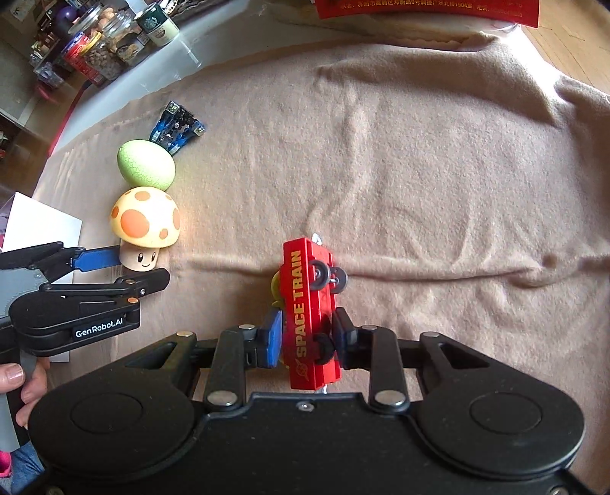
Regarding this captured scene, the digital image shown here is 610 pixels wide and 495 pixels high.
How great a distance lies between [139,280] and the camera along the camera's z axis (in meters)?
0.187

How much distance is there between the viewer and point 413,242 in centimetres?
16.9

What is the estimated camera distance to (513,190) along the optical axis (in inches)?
6.09

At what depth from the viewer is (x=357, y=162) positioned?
19.1 cm

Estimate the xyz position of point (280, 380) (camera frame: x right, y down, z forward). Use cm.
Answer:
(-1.8, 8.1, 17.0)

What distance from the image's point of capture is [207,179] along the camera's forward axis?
227 mm

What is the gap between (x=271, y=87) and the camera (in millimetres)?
235

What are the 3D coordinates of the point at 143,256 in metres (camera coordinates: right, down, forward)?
(-0.134, 0.002, 0.203)

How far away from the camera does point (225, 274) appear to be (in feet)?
0.656

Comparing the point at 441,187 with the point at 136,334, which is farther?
the point at 136,334

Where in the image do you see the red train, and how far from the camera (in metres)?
[310, 316], 0.125 metres

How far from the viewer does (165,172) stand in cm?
22.1

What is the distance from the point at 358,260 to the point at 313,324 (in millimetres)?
67

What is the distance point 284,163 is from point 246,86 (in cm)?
11.6

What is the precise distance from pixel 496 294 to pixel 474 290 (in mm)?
16

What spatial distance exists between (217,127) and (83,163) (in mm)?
279
